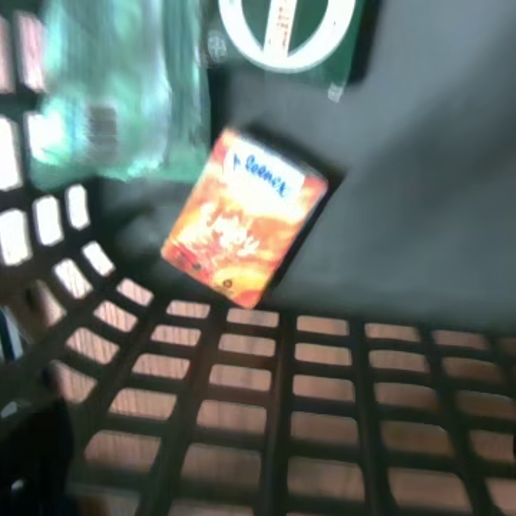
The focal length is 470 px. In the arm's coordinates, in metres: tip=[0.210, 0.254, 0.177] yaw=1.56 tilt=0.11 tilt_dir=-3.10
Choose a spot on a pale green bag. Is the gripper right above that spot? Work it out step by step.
Pale green bag: at (116, 99)
Where the gripper would land: (289, 235)
Offset right in the image ≈ -0.070 m
Offset up in the image ≈ 0.059 m
Image right, in the arm's axes = (cos(yaw), sin(yaw)) = (cos(1.56), sin(1.56)) = (0.011, 1.000)
Image up, in the arm's axes = (-sin(yaw), cos(yaw)) = (-1.000, 0.011)
Move = offset right · image right + offset up · image up = -0.070 · (0.011, 1.000) + 0.059 · (-1.000, 0.011) = (-0.060, -0.069) m
Target = tip + move = (0.210, 0.254) + (-0.060, -0.069) = (0.150, 0.185) m
Distance to move = √((-0.060)² + (-0.069)²) = 0.091 m
Lined up (within 0.02 m)? 0.091 ≥ 0.02, so no
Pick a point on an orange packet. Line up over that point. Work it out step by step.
Orange packet: at (245, 217)
Where the gripper would land: (289, 235)
Offset right in the image ≈ -0.021 m
Offset up in the image ≈ 0.008 m
Image right, in the arm's axes = (cos(yaw), sin(yaw)) = (cos(1.56), sin(1.56)) = (0.011, 1.000)
Image up, in the arm's axes = (-sin(yaw), cos(yaw)) = (-1.000, 0.011)
Move = offset right · image right + offset up · image up = -0.021 · (0.011, 1.000) + 0.008 · (-1.000, 0.011) = (-0.008, -0.021) m
Target = tip + move = (0.210, 0.254) + (-0.008, -0.021) = (0.202, 0.233) m
Distance to move = √((-0.008)² + (-0.021)²) = 0.022 m
Lined up before the move (within 0.02 m)? 0.022 ≥ 0.02, so no
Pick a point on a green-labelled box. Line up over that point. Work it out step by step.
Green-labelled box: at (291, 29)
Where the gripper would land: (289, 235)
Offset right in the image ≈ -0.001 m
Offset up in the image ≈ 0.087 m
Image right, in the arm's axes = (cos(yaw), sin(yaw)) = (cos(1.56), sin(1.56)) = (0.011, 1.000)
Image up, in the arm's axes = (-sin(yaw), cos(yaw)) = (-1.000, 0.011)
Move = offset right · image right + offset up · image up = -0.001 · (0.011, 1.000) + 0.087 · (-1.000, 0.011) = (-0.087, 0.000) m
Target = tip + move = (0.210, 0.254) + (-0.087, 0.000) = (0.123, 0.254) m
Distance to move = √((-0.087)² + 0.000²) = 0.087 m
Lined up before the move (within 0.02 m)? 0.087 ≥ 0.02, so no
